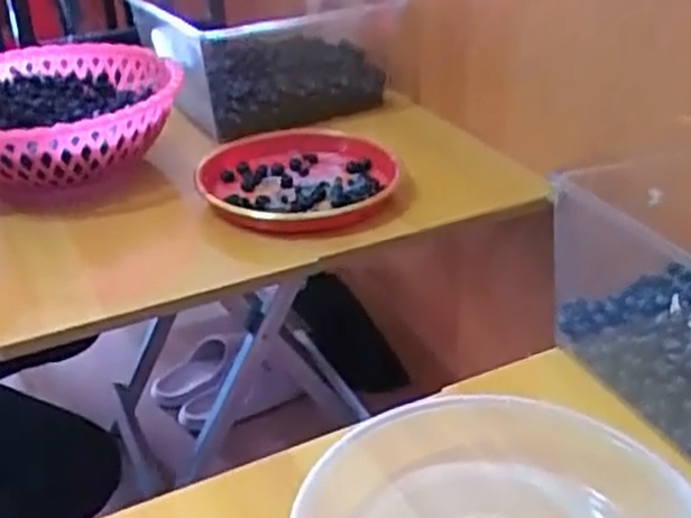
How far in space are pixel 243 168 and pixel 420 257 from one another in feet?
1.871

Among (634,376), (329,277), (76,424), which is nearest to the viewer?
(634,376)

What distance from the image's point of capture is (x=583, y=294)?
67.1cm

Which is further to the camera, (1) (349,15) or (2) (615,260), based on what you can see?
(1) (349,15)

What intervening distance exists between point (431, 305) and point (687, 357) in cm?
104.6

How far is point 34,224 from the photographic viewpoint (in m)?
0.899

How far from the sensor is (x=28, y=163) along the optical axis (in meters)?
0.856

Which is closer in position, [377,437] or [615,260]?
[377,437]

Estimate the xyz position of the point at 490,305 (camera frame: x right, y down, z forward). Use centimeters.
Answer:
(27.3, 8.8, 156.7)

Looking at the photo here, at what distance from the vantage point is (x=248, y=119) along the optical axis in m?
1.105

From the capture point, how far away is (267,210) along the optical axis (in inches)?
33.87

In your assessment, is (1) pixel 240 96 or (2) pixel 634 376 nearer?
(2) pixel 634 376

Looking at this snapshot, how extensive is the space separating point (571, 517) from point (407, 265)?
1019 millimetres

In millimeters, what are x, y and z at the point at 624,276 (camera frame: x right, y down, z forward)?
(220, 14, 660)

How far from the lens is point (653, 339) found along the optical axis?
0.569m

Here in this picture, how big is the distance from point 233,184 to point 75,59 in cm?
30.5

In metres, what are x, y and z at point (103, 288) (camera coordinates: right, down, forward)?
(-0.271, 0.033, 0.926)

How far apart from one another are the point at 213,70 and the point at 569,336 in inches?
27.10

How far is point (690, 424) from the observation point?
0.569 meters

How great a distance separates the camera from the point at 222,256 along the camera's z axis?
2.831ft

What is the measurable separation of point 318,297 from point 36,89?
630 millimetres

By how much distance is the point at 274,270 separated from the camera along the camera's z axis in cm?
79.8

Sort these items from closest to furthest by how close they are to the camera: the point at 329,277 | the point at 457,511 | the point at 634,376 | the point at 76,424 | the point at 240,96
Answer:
the point at 457,511 < the point at 634,376 < the point at 76,424 < the point at 240,96 < the point at 329,277
